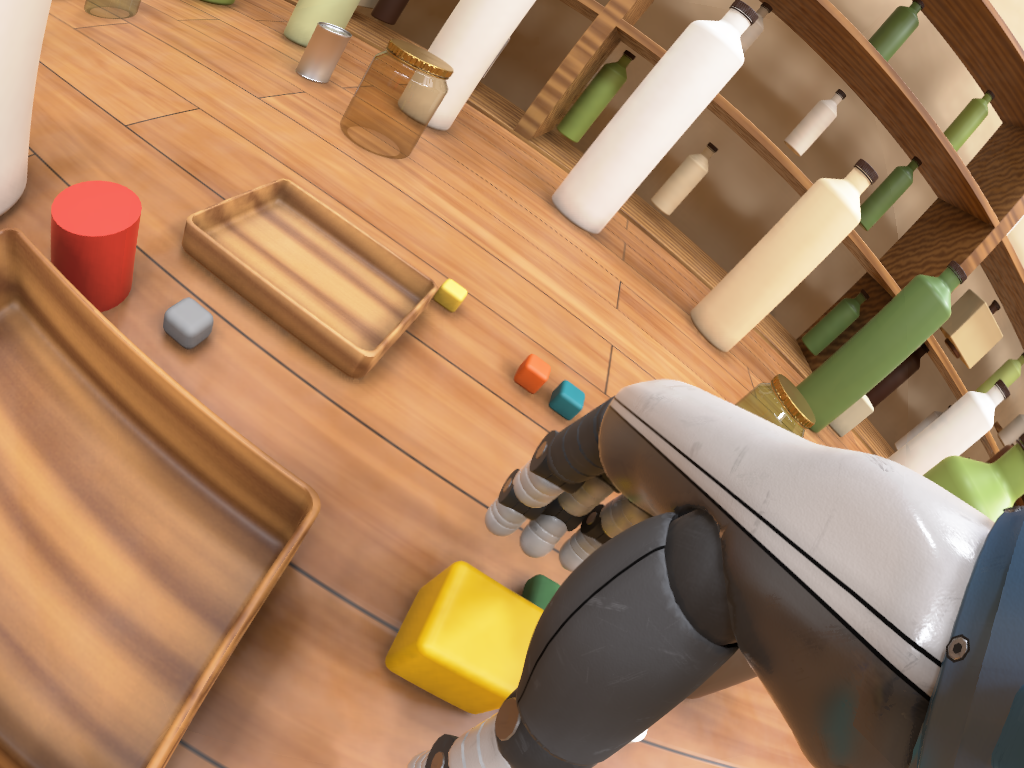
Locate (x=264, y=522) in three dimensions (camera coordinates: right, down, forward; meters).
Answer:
(-0.124, 0.070, 0.226)

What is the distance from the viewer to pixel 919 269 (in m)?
1.39

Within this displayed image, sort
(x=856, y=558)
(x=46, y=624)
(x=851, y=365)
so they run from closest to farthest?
1. (x=856, y=558)
2. (x=46, y=624)
3. (x=851, y=365)

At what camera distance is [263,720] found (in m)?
0.17

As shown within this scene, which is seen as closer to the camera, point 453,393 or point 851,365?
point 453,393

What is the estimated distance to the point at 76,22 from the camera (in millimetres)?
403

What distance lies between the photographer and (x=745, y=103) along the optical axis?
1737 mm

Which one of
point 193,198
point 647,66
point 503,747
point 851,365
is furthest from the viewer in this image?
point 647,66

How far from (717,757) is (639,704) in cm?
31.1

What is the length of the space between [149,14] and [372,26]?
120.1cm

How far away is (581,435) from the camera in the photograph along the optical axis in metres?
0.19

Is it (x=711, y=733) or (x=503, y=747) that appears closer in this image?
(x=503, y=747)

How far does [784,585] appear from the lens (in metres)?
0.07

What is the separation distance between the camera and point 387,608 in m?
0.24

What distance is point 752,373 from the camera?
0.92 metres

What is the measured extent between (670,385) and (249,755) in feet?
0.75

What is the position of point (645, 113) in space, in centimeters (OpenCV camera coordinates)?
(21.4, -43.4, 71.0)

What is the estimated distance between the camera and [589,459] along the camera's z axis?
0.633 feet

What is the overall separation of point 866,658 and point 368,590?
0.24 m

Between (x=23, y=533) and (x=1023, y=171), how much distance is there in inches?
92.21

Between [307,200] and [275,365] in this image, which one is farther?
[307,200]

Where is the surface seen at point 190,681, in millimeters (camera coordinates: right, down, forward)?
(-138, 128, 159)

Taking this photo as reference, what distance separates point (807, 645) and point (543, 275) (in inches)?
23.39
